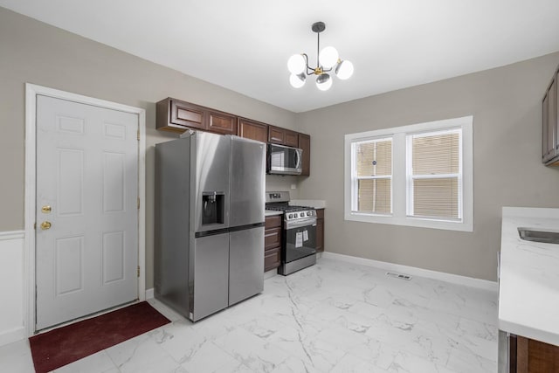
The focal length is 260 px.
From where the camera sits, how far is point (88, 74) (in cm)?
257

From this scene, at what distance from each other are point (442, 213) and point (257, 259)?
2.58 metres

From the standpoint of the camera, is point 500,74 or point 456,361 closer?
point 456,361

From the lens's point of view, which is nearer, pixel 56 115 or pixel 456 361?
pixel 456 361

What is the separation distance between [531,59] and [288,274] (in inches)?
152

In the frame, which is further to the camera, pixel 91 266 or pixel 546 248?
pixel 91 266

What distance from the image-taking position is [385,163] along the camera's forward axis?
4.07m

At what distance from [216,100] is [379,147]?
8.45 feet

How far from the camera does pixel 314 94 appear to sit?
413 cm

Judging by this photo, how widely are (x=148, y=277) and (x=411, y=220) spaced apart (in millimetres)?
3507

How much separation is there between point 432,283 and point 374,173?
5.67 ft

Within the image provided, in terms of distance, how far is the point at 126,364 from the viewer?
6.19 ft

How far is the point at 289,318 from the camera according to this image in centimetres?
253

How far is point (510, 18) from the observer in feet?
7.33

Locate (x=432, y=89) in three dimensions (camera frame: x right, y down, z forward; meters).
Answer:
(2.08, -1.32, 3.58)

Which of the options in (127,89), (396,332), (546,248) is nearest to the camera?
(546,248)

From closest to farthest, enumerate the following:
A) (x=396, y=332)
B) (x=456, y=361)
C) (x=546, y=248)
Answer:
(x=546, y=248)
(x=456, y=361)
(x=396, y=332)

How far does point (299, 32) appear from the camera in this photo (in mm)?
2469

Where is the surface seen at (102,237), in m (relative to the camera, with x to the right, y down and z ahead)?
(-1.80, 0.51, 2.67)

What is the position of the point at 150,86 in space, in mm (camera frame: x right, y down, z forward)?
(-1475, -1150, 3014)

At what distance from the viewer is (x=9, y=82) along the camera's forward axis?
216 centimetres

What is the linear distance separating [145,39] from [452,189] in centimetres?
403

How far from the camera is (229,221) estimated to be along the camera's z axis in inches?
108
